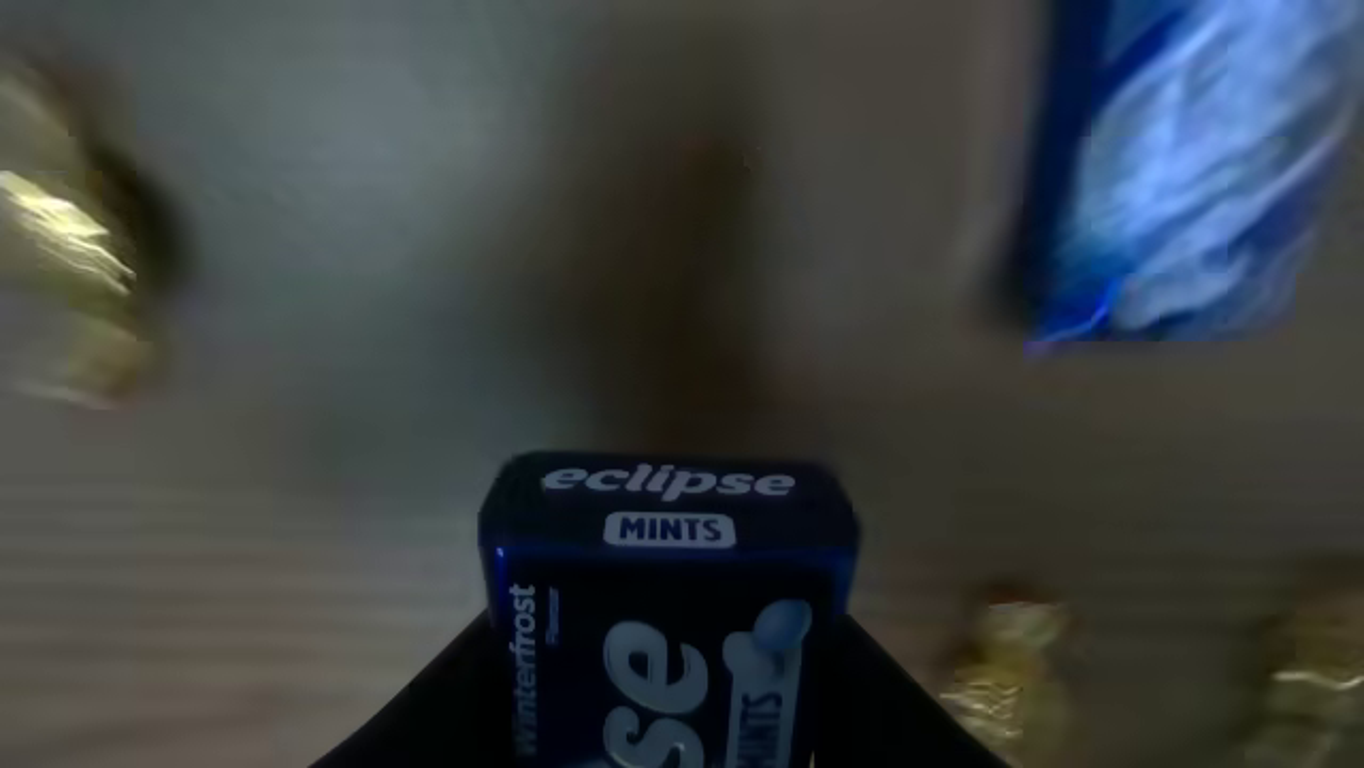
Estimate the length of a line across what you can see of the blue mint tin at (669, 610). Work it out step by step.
Physical span ≈ 3.3 cm
Endpoints: (491, 610), (842, 610)
Apparent span = 842 − 491 = 351 px
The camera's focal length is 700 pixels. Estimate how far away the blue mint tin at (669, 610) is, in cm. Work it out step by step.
Distance = focal length × physical span / apparent span = 700 × 3.3 / 351 = 6.6 cm
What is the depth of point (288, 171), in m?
0.116
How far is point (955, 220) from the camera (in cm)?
12.8
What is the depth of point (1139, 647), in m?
0.162
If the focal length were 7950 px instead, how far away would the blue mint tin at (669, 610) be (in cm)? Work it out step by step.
Distance = focal length × physical span / apparent span = 7950 × 3.3 / 351 = 74.7 cm
